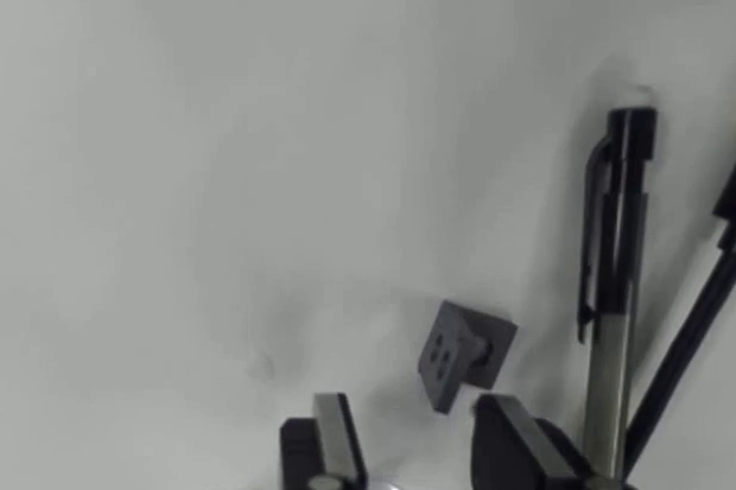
In the real world, the longest dimension of the dark bracket @ (470, 337) is about 0.022 m.
In reality, the dark bracket @ (470, 337) is 0.016 m wide.
